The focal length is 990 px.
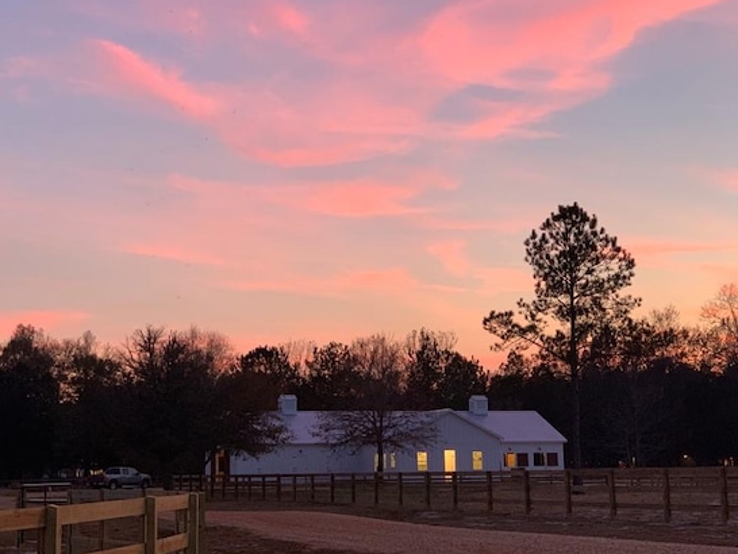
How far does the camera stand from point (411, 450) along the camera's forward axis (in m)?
63.0

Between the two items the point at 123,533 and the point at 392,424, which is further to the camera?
the point at 392,424

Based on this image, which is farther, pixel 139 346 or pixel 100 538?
pixel 139 346

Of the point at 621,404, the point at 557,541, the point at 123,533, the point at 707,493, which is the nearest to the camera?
the point at 557,541

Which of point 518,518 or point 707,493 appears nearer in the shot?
point 518,518

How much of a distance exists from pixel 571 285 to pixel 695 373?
31.7 meters

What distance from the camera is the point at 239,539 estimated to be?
22038mm

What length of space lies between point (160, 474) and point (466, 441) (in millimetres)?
25199

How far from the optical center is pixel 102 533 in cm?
1887

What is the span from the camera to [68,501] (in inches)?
1043

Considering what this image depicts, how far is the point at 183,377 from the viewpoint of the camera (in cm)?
4438

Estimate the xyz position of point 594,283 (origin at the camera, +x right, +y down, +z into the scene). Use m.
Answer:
(11.86, 0.32, 52.40)

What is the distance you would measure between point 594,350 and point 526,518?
26392mm

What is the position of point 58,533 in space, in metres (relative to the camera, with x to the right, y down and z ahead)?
(-2.17, 1.79, 6.92)

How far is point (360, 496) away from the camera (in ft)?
134

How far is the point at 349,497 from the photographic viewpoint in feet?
134

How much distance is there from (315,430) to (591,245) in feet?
78.6

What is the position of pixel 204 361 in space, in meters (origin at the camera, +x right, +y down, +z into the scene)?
(-9.20, 4.73, 55.30)

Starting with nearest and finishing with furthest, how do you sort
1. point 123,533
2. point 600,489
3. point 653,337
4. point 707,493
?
point 123,533, point 707,493, point 600,489, point 653,337

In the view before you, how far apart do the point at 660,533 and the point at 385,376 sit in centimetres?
4384

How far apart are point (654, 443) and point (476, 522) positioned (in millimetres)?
51219

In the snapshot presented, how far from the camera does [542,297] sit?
53.0m

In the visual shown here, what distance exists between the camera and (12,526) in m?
6.68
